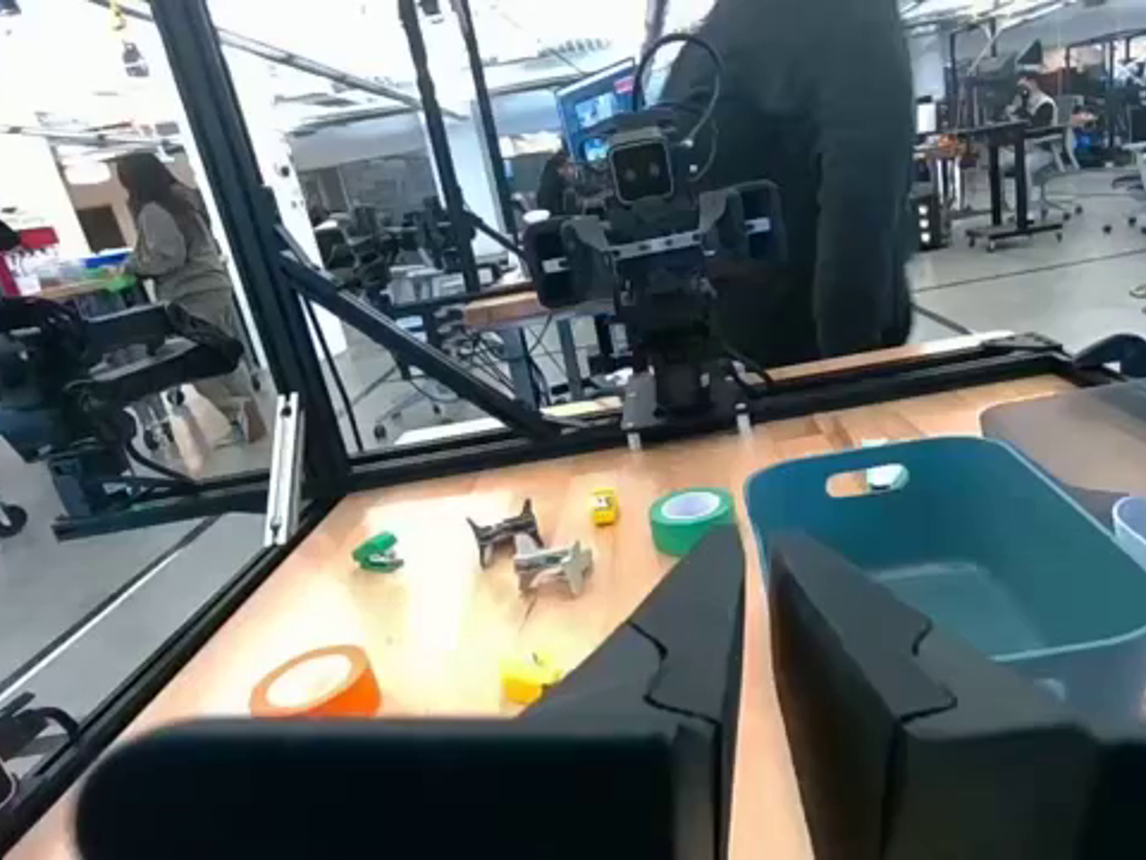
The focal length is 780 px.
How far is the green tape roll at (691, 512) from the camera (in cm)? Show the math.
Physical size ≈ 6.1 cm
Edges: (652, 536), (731, 497)
Size in pixels = sqrt((731 - 652)^2 + (536 - 497)^2) = 88 px
Depth = focal length * physical size / size in pixels = 780 * 6.1 / 88 = 54.1 cm
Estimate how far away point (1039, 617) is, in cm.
37.8
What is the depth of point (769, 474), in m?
0.444
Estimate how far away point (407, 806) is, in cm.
3.4
